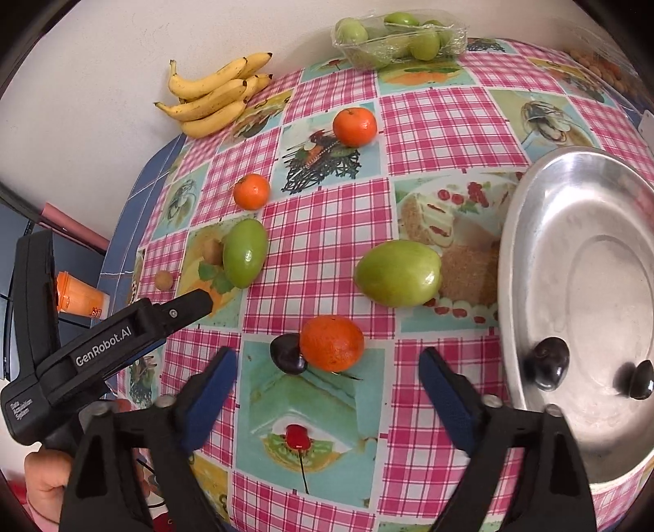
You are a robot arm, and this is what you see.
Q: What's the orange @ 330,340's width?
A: about 3.7 cm
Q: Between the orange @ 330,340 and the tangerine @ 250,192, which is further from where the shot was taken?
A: the tangerine
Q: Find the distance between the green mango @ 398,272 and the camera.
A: about 12.8 cm
